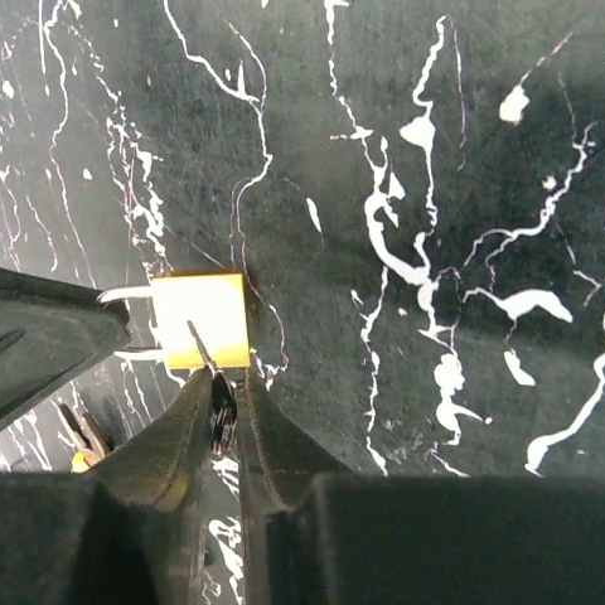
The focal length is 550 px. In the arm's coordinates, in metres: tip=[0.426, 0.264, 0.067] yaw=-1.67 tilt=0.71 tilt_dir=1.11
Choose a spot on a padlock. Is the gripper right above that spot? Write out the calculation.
Padlock: at (202, 320)
Where the gripper would land: (296, 294)
Gap right in the picture ≈ -0.028 m
Gap up in the picture ≈ -0.017 m
Picture right, in the arm's axes = (cos(yaw), sin(yaw)) = (cos(-1.67), sin(-1.67)) = (-0.099, -0.995)
Picture up, in the arm's axes = (-sin(yaw), cos(yaw)) = (0.995, -0.099)
Move = gap right × picture right + gap up × picture up = -0.028 × (-0.099, -0.995) + (-0.017) × (0.995, -0.099) = (-0.014, 0.030) m
Goal = tip + move = (0.426, 0.264) + (-0.014, 0.030) = (0.412, 0.294) m
Distance to move = √((-0.014)² + 0.030²) = 0.033 m
Lined up (within 0.02 m)? 0.033 ≥ 0.02, so no
